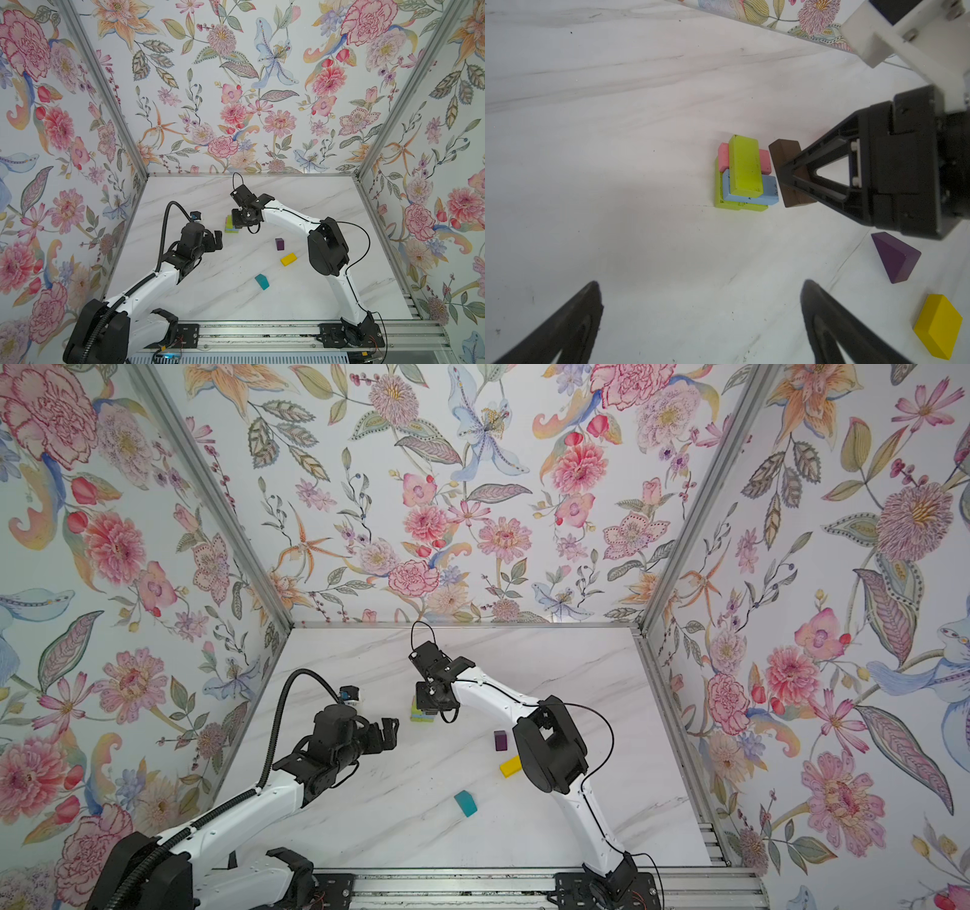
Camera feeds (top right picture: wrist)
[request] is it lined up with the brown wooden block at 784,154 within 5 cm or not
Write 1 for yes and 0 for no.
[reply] 0
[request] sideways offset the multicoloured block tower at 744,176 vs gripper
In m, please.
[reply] Right: 0.045 m
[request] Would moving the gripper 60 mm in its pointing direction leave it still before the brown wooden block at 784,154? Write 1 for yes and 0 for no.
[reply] 1
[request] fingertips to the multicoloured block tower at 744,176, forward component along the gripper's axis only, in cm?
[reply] Approx. 12.1 cm
